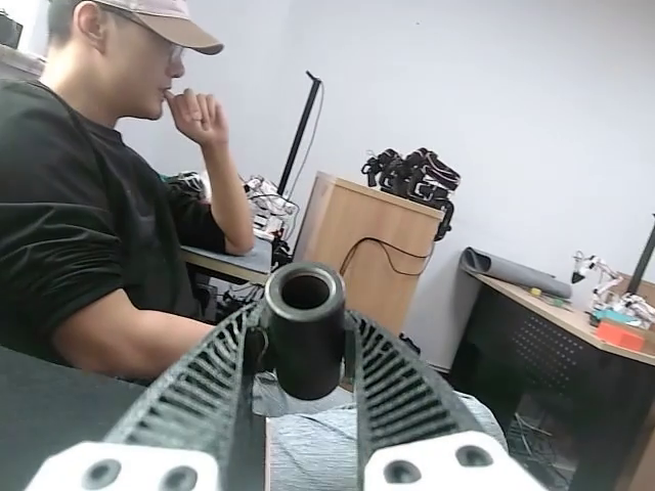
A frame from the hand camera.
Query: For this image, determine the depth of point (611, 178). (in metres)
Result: 2.282m
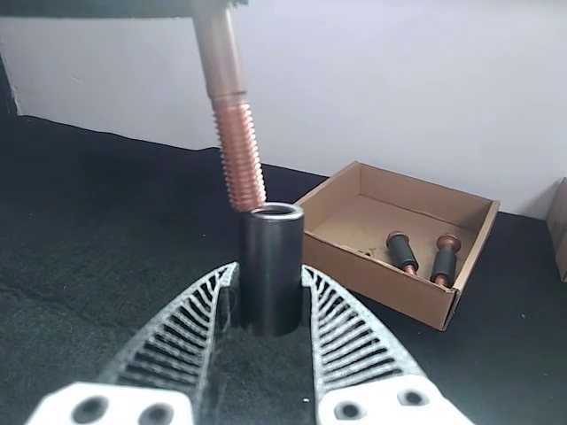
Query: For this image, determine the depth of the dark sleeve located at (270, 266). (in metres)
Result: 0.113m
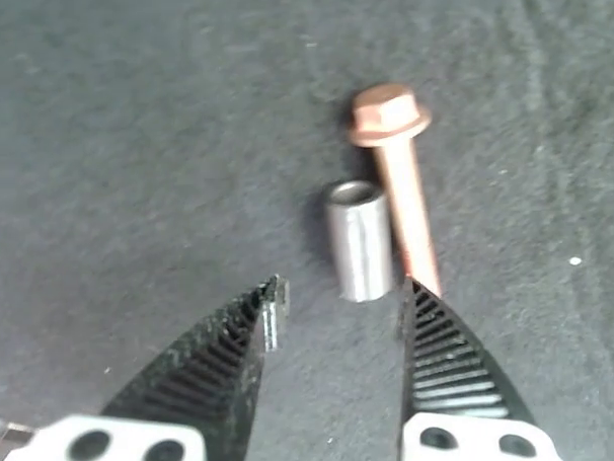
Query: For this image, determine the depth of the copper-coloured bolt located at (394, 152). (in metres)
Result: 0.141m
